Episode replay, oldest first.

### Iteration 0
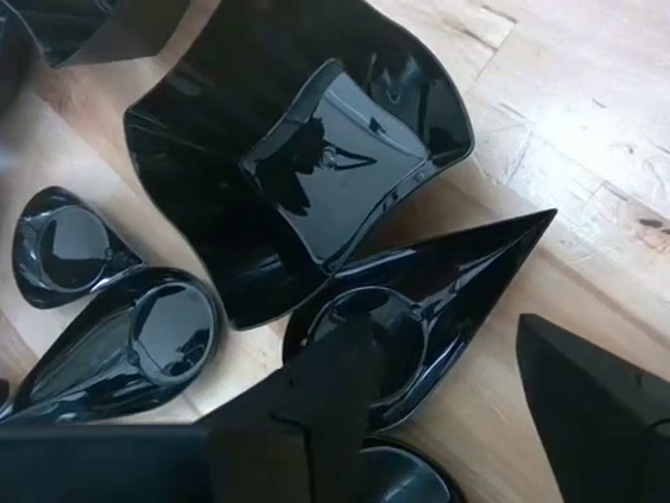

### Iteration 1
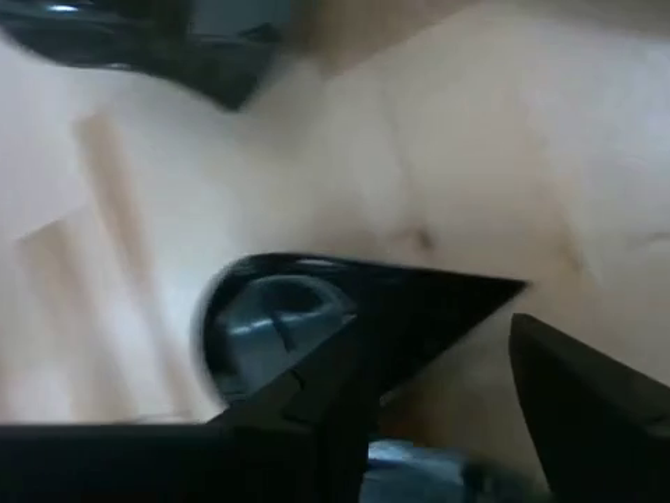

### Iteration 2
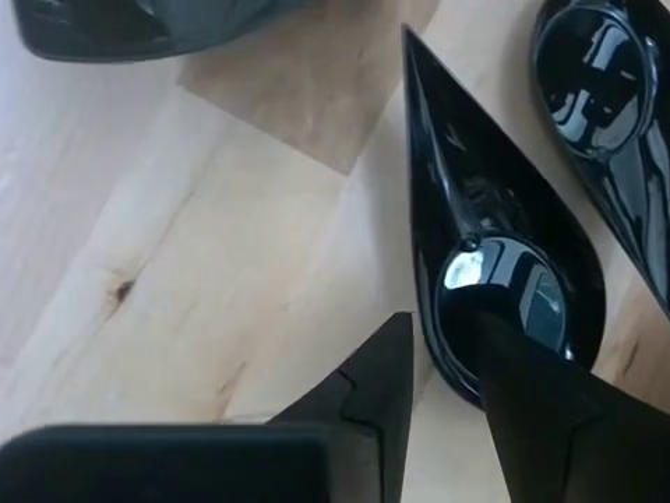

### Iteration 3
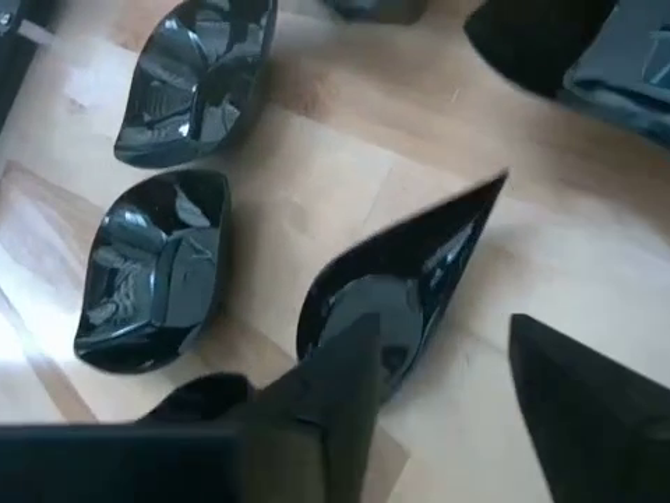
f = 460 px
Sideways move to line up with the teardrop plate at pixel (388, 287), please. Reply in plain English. Maybe 0.014 meters to the left.
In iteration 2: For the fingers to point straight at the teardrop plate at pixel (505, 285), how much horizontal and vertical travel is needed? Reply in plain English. 0.015 meters to the right and 0.009 meters up in the gripper frame.
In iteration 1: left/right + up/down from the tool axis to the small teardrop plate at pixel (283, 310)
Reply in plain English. 0.039 meters to the left and 0.004 meters up, then it's aligned.
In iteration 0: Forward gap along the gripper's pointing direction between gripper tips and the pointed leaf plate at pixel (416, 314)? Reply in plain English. 0.024 meters more.
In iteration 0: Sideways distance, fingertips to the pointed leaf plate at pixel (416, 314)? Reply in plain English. It comes to 0.006 meters to the left.
